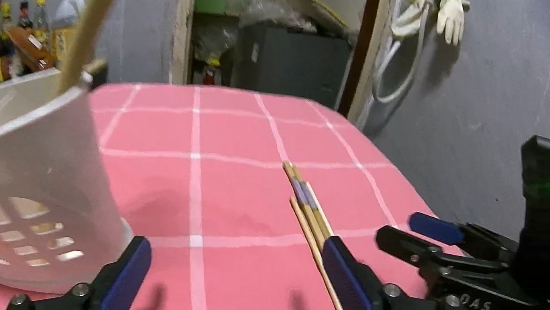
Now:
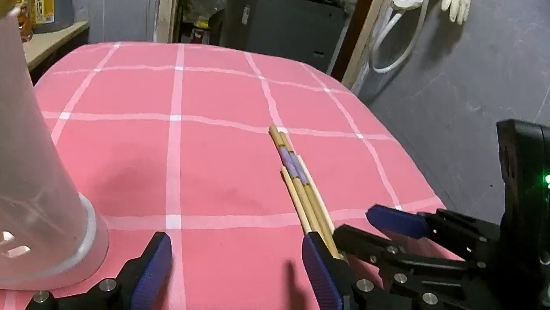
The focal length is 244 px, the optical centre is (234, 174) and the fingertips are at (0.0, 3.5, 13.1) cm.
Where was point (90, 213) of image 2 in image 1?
[127, 231]
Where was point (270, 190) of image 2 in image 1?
[278, 215]
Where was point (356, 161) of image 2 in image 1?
[355, 189]
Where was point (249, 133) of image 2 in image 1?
[260, 168]
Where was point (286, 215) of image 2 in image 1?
[293, 236]
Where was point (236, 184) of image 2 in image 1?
[249, 211]
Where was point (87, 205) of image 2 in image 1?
[125, 224]
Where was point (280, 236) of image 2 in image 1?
[287, 254]
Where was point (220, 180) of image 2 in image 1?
[235, 208]
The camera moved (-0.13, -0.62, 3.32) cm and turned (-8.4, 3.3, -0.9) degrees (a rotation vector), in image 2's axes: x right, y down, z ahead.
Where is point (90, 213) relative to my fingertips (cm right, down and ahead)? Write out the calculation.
In image 1: (127, 231)
Lens distortion: too large to triangulate
Depth: about 11.5 cm
Right of the camera: about -7.8 cm
Down from the camera: about 2.1 cm
Offset = (right, down, depth) - fingertips = (-7.8, 2.1, 11.5) - (0.0, 3.5, 13.1) = (-7.8, -1.4, -1.6) cm
Between the fingers? no
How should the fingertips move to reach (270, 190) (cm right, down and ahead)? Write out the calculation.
In image 1: (278, 215)
Lens distortion: too large to triangulate
Depth: about 18.2 cm
Right of the camera = (x - centre x) * depth / focal length = (270 - 234) * 18.2 / 244 = 2.7 cm
Down from the camera = (y - centre y) * depth / focal length = (190 - 174) * 18.2 / 244 = 1.2 cm
Offset = (right, down, depth) - fingertips = (2.7, 1.2, 18.2) - (0.0, 3.5, 13.1) = (2.7, -2.3, 5.1) cm
Between the fingers? no
